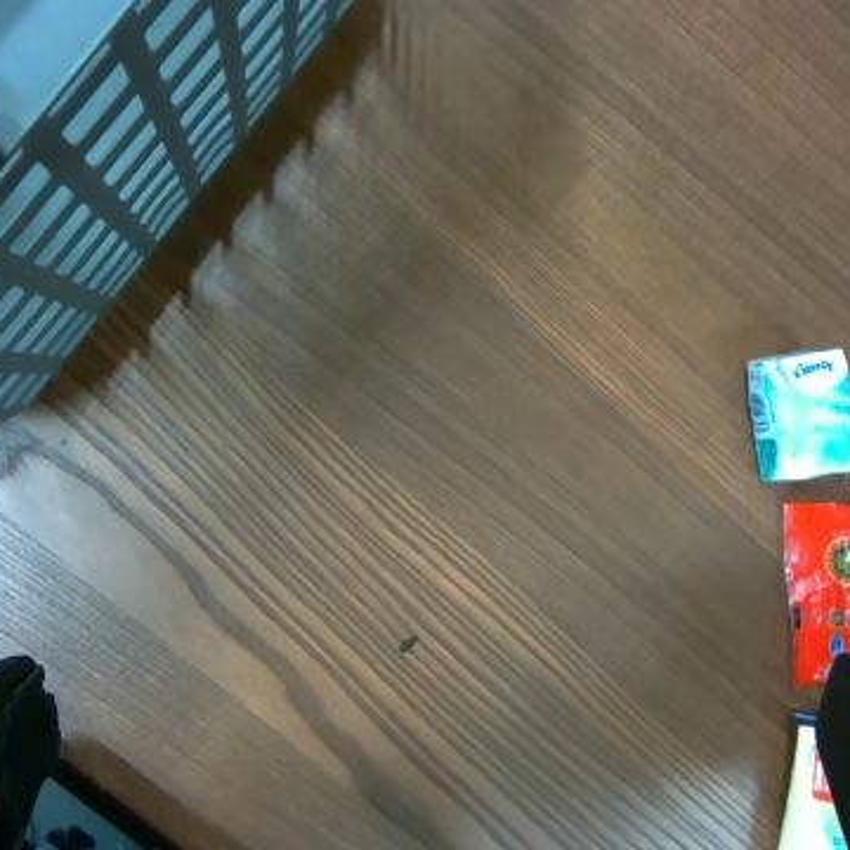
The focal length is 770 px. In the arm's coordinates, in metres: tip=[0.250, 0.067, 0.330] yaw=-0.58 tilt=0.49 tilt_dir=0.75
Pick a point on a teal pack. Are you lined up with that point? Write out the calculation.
Teal pack: pixel (796, 381)
Going straight down, the gripper lands at: (358, 495)
Error right in the image ≈ 0.247 m
Error up in the image ≈ 0.068 m
Image right, in the arm's axes = (cos(yaw), sin(yaw)) = (cos(-0.58), sin(-0.58)) = (0.836, -0.548)
Image up, in the arm's axes = (-sin(yaw), cos(yaw)) = (0.548, 0.836)
Move = error right · image right + error up · image up = 0.247 · (0.836, -0.548) + 0.068 · (0.548, 0.836) = (0.244, -0.079) m
Target = tip + move = (0.250, 0.067) + (0.244, -0.079) = (0.494, -0.012) m
Length of the move = √(0.244² + (-0.079)²) = 0.256 m
Lined up (within 0.02 m)? 0.256 ≥ 0.02, so no
